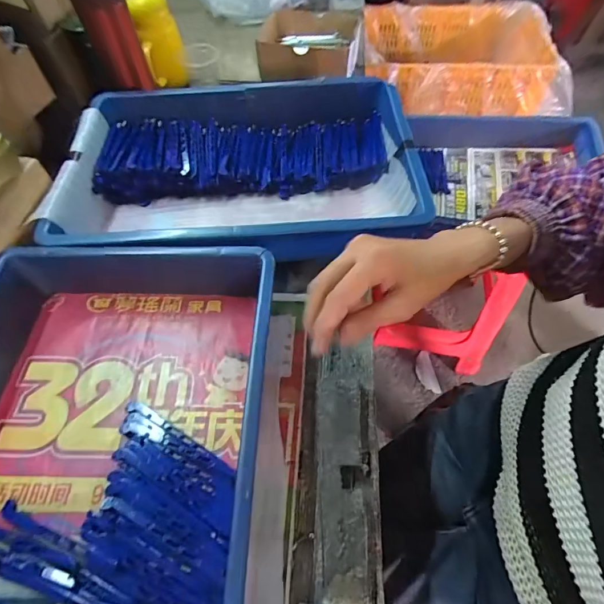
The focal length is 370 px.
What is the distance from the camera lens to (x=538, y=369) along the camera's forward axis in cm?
39.1

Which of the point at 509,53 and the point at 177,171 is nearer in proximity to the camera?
the point at 177,171

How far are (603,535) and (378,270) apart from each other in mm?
222

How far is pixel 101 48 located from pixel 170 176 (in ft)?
0.82

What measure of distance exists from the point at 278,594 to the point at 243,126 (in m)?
0.56

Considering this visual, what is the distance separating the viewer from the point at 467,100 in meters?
0.96

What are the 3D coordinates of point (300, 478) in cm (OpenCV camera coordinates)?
(-0.2, 16.1, 34.3)

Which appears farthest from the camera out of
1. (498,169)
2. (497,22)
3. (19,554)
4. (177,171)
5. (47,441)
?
(497,22)

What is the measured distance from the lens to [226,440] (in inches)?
13.92

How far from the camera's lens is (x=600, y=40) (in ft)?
5.30

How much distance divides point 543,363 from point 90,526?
0.45 m

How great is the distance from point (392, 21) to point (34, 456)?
128.2 cm

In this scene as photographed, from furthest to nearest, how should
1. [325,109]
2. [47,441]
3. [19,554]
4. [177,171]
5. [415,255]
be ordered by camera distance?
[325,109]
[177,171]
[47,441]
[19,554]
[415,255]

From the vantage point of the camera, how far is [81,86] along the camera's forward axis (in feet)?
2.06

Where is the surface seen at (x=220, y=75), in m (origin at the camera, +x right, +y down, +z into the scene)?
(-0.148, -0.413, 0.680)

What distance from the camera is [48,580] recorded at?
11.48 inches

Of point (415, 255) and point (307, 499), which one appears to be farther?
point (307, 499)

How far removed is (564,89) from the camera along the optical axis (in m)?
0.92

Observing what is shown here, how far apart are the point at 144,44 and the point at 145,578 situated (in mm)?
666

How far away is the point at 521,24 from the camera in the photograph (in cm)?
102.7

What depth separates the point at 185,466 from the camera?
1.108ft

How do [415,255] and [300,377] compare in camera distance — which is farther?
[300,377]

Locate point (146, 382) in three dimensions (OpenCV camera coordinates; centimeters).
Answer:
(-15.9, 8.2, 38.3)
